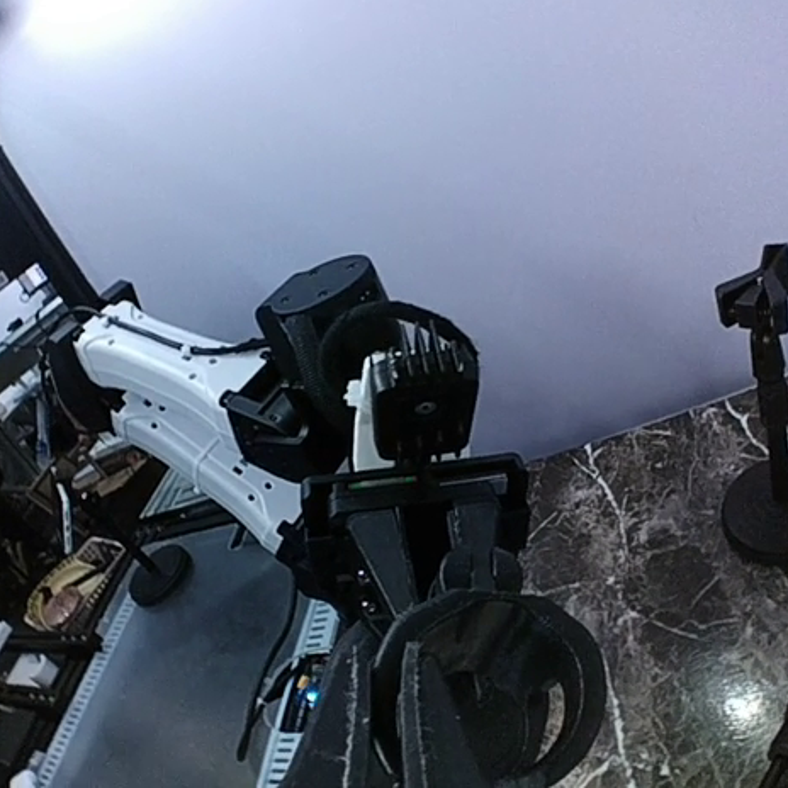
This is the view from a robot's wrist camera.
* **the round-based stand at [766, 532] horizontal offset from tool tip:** right 30.5 cm
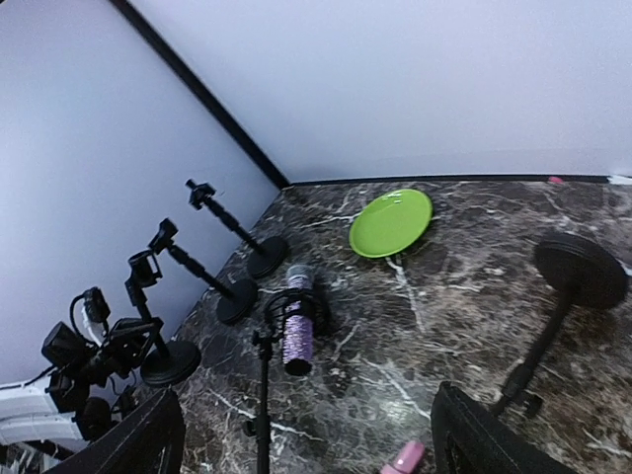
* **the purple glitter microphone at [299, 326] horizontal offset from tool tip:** left 1.2 cm
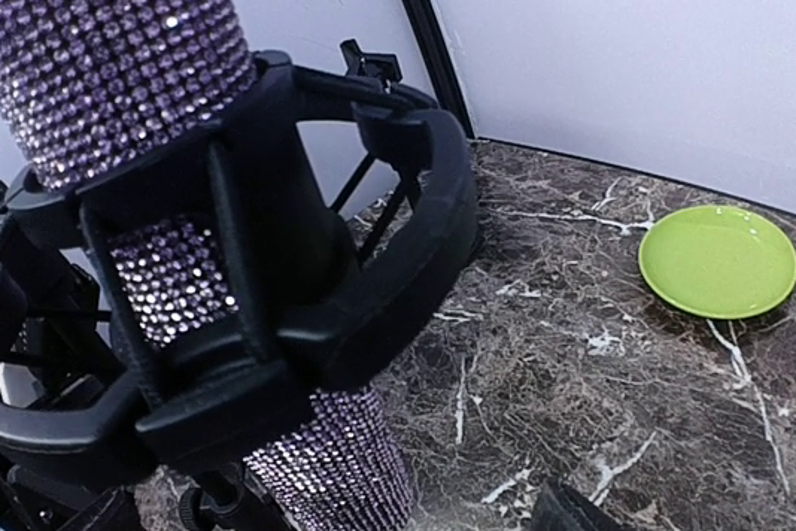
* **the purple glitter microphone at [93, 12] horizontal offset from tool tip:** left 3.0 cm
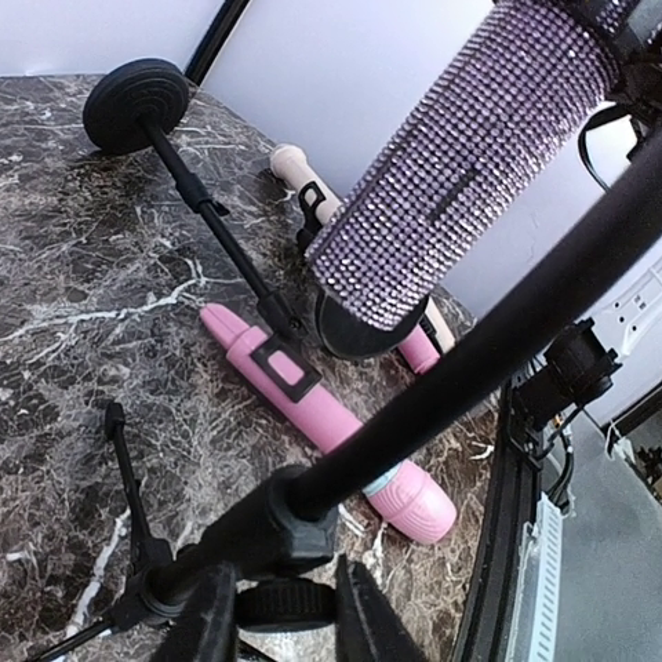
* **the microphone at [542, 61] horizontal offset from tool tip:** right 6.1 cm
